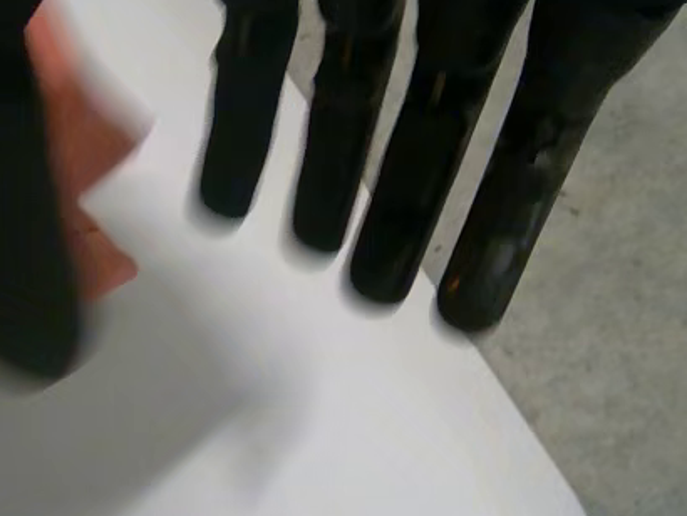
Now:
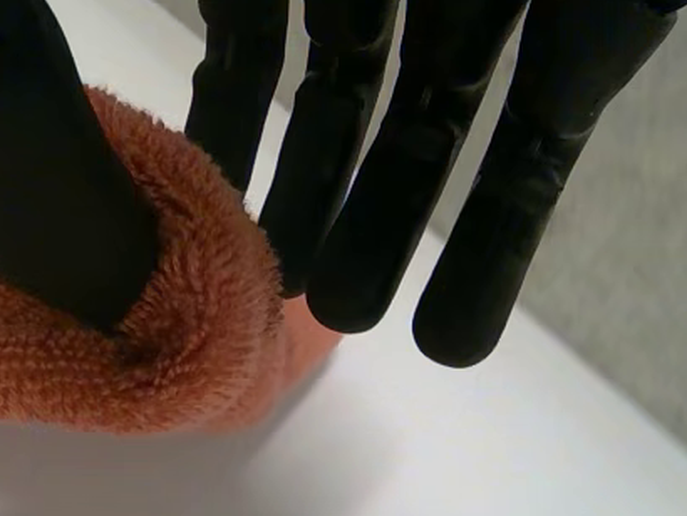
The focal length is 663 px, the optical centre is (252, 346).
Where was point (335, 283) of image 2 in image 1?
moved
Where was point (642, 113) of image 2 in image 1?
out of view
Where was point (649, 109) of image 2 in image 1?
out of view
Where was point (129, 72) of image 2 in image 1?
out of view
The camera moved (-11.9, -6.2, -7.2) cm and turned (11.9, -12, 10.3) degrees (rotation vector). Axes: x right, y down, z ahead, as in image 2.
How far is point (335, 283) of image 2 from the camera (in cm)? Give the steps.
Same point in image 1: it moved, so can't triangulate
Depth ≈ 13.7 cm
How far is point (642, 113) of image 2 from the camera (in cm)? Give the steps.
Same point in image 1: out of view, so can't triangulate
Depth ≈ 51.7 cm
